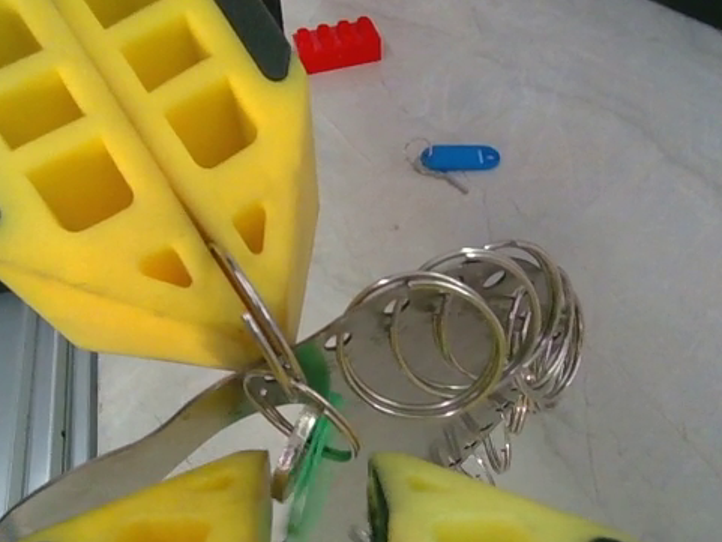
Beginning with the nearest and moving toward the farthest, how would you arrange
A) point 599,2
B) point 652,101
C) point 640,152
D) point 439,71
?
point 640,152
point 652,101
point 439,71
point 599,2

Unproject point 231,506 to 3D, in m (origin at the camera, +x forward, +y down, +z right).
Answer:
(0.072, 0.029, -0.016)

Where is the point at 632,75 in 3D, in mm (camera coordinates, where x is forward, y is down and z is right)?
(428, -138, 191)

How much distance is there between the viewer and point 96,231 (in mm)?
70

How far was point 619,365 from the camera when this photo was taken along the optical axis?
11.29 inches

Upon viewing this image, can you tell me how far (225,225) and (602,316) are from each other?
0.885 feet

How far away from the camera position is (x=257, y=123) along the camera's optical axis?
78mm

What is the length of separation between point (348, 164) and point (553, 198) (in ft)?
0.415

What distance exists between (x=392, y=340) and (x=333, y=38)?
397 mm

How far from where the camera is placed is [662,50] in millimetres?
446

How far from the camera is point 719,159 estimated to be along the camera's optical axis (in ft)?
1.217

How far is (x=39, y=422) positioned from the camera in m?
0.276

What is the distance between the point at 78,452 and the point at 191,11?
24.9 cm

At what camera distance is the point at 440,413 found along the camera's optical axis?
0.100m

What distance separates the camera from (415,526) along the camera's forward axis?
0.069 meters

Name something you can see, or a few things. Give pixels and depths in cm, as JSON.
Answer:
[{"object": "green key", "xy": [315, 451], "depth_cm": 8.9}, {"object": "blue key", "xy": [457, 158], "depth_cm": 37.4}]

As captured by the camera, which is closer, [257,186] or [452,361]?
[257,186]

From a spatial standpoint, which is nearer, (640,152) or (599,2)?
(640,152)
